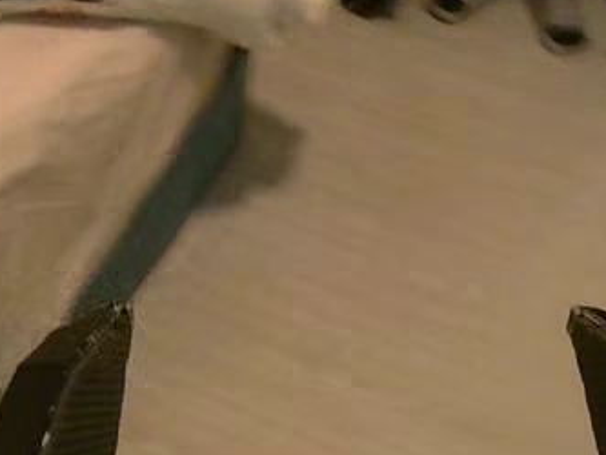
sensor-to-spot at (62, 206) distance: 75.8 cm
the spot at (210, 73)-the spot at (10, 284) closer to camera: The spot at (10, 284)
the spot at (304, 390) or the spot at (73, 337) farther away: The spot at (304, 390)
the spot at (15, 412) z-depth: 7.7 cm
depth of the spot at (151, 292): 109.3 cm
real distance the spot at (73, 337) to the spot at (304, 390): 93.6 cm
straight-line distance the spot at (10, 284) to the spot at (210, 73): 43.0 cm
